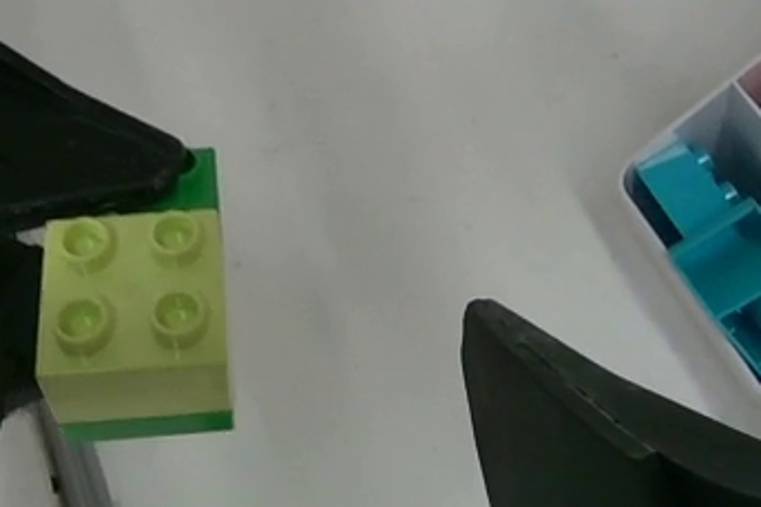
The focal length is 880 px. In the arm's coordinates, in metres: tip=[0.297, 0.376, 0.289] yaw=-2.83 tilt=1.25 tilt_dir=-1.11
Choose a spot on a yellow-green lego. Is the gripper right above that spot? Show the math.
Yellow-green lego: pixel (131, 348)
Where the gripper would land: (234, 323)
Gap right in the image ≈ -0.014 m
Gap up in the image ≈ -0.004 m
Image right, in the arm's axes = (cos(yaw), sin(yaw)) = (cos(-2.83), sin(-2.83)) = (-0.952, -0.307)
Image up, in the arm's axes = (-sin(yaw), cos(yaw)) = (0.307, -0.952)
Move = gap right × image right + gap up × image up = -0.014 × (-0.952, -0.307) + (-0.004) × (0.307, -0.952) = (0.012, 0.008) m
New position = tip + move = (0.297, 0.376) + (0.012, 0.008) = (0.309, 0.384) m
Distance to move = √(0.012² + 0.008²) = 0.014 m
Lined up (within 0.02 m)? 0.014 < 0.02, so yes
